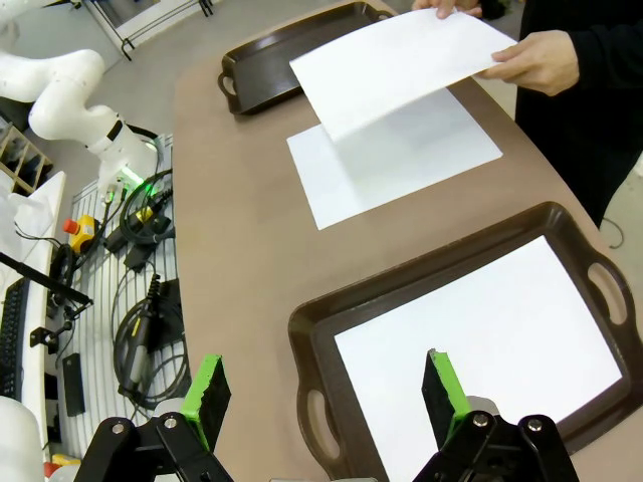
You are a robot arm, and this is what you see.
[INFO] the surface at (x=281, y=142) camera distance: 63 centimetres
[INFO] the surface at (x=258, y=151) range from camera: 63 centimetres
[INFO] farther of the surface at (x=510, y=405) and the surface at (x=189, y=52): the surface at (x=189, y=52)
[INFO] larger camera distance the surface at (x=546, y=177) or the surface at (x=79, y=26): the surface at (x=79, y=26)
